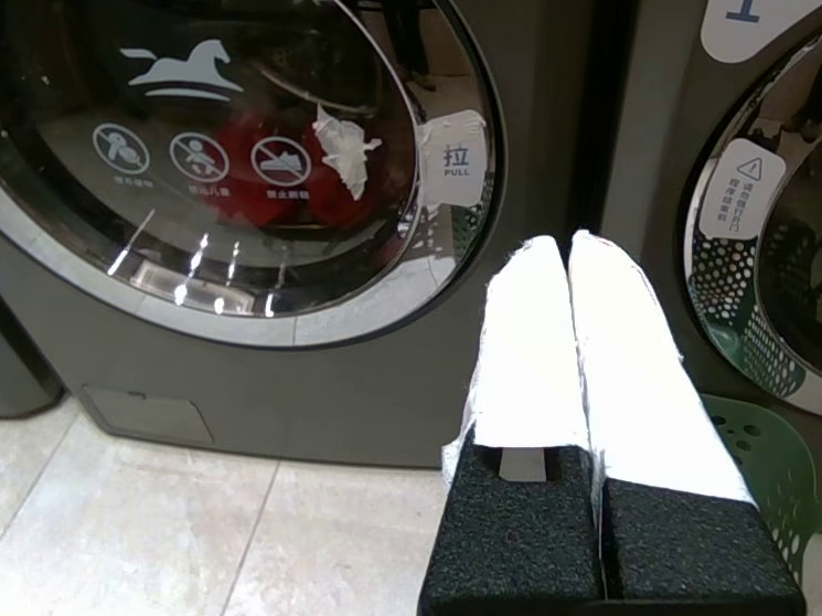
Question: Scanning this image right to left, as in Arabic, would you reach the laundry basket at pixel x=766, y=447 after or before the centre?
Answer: before

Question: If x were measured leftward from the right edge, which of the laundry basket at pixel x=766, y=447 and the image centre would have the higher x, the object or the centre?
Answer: the centre

